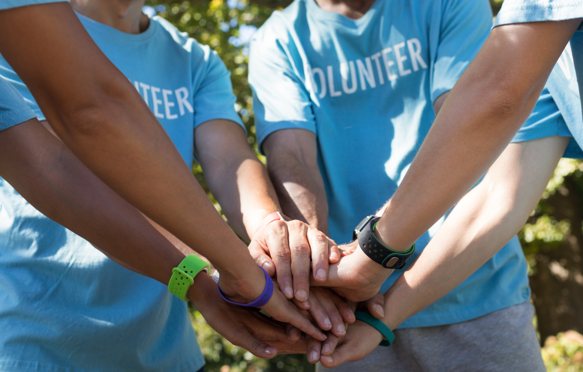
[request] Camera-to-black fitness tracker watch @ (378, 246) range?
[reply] I'd estimate 30.9 in.
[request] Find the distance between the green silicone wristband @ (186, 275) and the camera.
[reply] Close to 30.6 in.
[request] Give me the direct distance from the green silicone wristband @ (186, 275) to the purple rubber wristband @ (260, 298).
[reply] Roughly 3.8 in in a straight line.
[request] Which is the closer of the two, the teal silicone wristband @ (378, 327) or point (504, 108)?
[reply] I'd say point (504, 108).
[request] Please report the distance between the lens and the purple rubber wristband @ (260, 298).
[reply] I'd estimate 30.0 in.
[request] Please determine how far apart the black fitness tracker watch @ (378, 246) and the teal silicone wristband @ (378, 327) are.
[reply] That's roughly 5.1 in.
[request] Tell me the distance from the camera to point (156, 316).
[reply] The camera is 33.3 in from point (156, 316).
